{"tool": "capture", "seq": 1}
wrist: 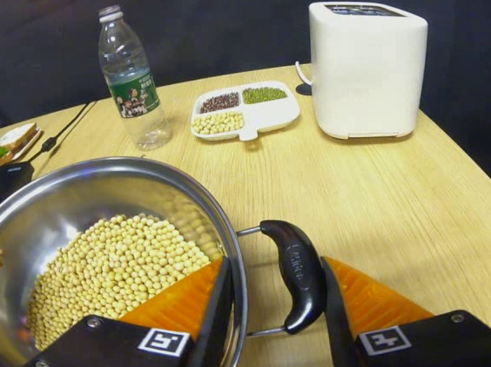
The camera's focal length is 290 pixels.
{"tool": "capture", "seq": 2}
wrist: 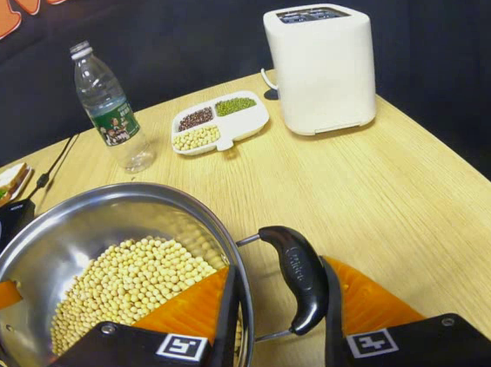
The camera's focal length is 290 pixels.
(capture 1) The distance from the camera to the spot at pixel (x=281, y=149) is 33 cm.
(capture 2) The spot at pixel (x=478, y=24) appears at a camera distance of 35 cm.
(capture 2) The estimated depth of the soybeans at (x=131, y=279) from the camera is 22 cm.
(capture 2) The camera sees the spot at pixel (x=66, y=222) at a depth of 23 cm.
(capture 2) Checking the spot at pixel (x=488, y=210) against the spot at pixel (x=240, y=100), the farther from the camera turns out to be the spot at pixel (x=240, y=100).
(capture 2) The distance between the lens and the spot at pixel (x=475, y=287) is 15 cm.
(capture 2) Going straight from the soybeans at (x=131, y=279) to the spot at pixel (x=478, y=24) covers 80 cm.
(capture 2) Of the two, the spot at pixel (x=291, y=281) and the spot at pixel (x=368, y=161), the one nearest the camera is the spot at pixel (x=291, y=281).
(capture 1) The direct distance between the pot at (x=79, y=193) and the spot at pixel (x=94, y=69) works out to 54 cm.
